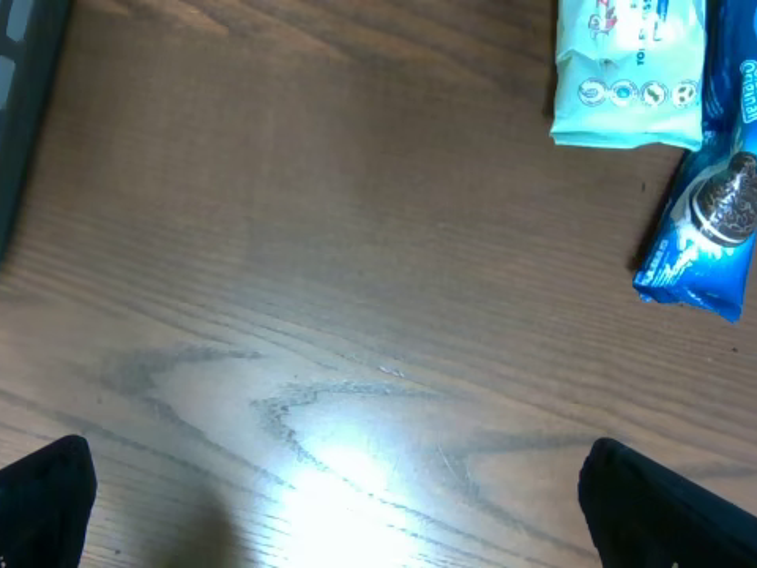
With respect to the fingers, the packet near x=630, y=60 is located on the right.
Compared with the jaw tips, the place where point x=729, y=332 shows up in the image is higher.
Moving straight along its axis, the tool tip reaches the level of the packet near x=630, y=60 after 212mm.
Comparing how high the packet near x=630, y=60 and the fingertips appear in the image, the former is higher.
